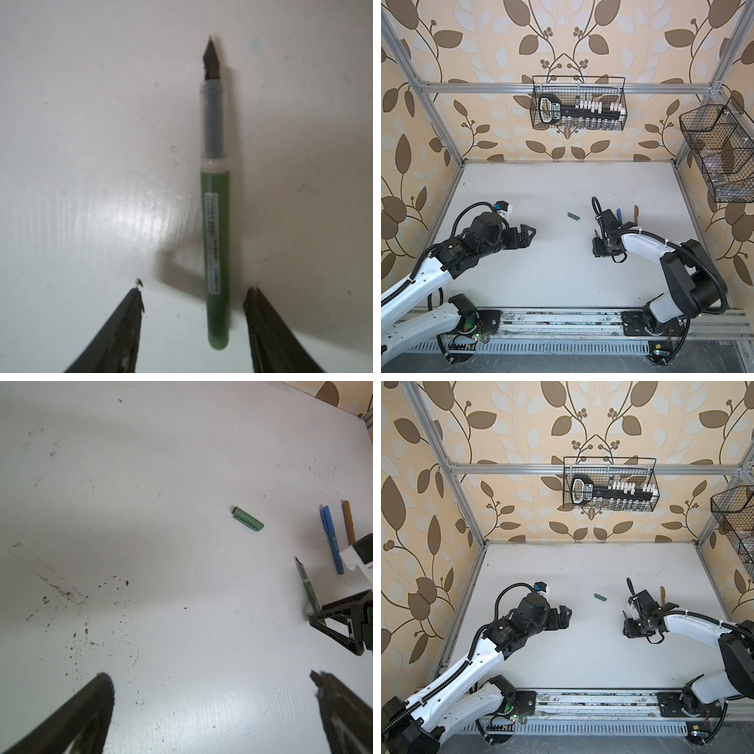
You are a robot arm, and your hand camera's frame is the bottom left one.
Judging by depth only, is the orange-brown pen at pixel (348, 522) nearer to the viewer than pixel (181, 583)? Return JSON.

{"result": false}

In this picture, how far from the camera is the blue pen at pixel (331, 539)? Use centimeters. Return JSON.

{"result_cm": 39.0}

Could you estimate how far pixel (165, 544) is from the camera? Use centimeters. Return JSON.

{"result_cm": 29.0}

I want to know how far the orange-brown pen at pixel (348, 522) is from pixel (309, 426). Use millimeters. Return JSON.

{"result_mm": 242}

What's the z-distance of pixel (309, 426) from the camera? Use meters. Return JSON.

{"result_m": 0.467}

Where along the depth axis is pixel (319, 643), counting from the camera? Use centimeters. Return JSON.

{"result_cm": 32.9}

